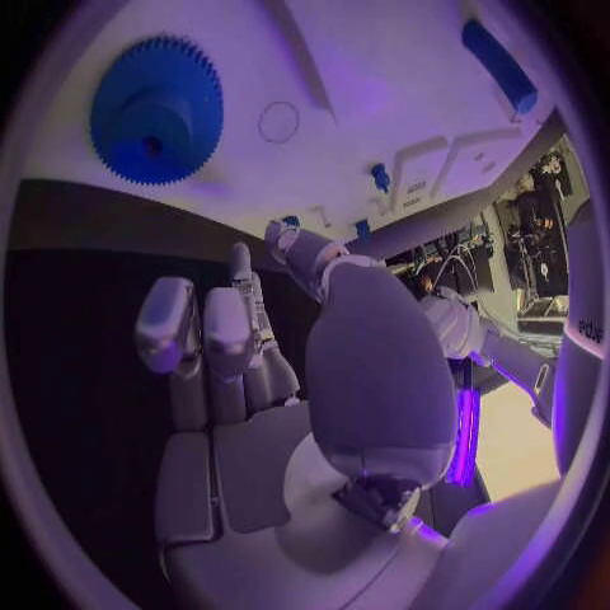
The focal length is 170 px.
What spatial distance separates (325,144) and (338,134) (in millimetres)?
10

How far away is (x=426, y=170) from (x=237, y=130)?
173 mm

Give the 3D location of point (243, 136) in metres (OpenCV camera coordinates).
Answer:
(-0.031, -0.075, 0.074)

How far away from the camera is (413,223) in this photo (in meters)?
0.29

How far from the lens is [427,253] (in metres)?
1.11

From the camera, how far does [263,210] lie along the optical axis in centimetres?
14.5

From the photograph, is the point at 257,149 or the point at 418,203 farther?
the point at 418,203

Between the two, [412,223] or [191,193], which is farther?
[412,223]

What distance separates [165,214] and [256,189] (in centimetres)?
7.3

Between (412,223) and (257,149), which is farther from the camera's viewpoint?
(412,223)

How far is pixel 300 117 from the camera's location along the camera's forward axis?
73 mm

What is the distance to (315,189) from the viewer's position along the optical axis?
140mm

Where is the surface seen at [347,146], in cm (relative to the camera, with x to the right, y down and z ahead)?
(3.4, -9.2, 10.0)

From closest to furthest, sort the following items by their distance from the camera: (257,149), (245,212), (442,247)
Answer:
(257,149) < (245,212) < (442,247)

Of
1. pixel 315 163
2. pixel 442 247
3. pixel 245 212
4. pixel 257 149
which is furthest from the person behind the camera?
pixel 442 247

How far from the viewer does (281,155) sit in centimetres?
9.5

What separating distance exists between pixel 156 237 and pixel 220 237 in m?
0.07

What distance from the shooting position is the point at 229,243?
18.2cm

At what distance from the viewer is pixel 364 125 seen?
0.274 feet

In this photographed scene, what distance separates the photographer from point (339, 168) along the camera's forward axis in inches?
4.74

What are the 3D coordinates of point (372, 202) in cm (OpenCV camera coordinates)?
(8.9, -10.1, 18.4)

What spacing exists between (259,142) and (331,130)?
4.5 centimetres

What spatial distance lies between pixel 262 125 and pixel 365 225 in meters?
0.19
